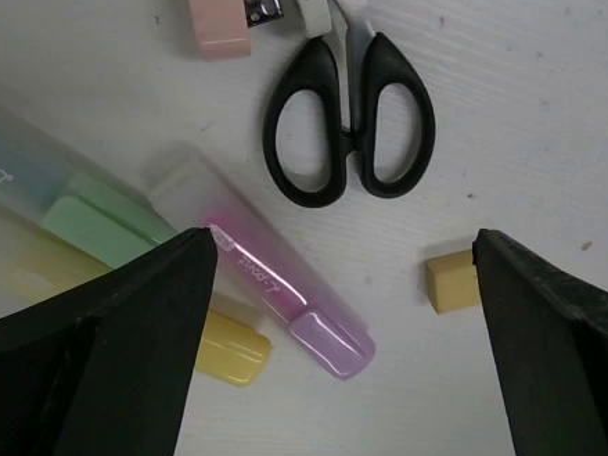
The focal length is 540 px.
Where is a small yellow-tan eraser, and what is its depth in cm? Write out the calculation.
Pixel: (452, 277)
Endpoints: (445, 255), (458, 308)
Apparent size = sqrt((458 - 445)^2 + (308 - 255)^2) = 55 px
Real size: about 2.4 cm
Distance from the camera = focal length * real size / apparent size = 540 * 2.4 / 55 = 23.6 cm
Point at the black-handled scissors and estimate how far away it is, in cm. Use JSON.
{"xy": [378, 65], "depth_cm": 19.0}
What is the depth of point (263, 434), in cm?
25.1
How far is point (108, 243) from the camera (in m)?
0.184
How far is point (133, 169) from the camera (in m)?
0.189
